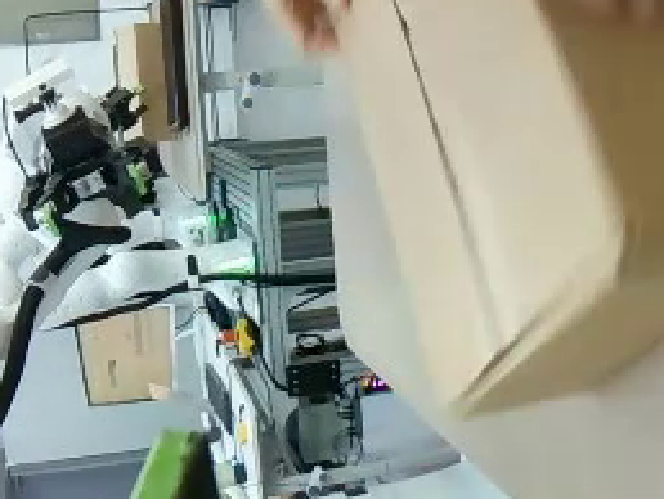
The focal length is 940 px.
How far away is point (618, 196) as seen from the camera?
1.253 ft

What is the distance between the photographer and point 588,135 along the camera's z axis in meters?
0.39

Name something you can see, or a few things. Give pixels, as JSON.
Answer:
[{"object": "box", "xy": [546, 127]}]

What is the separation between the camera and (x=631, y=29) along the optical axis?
41.3 centimetres

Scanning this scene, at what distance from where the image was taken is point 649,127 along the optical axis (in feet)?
1.30
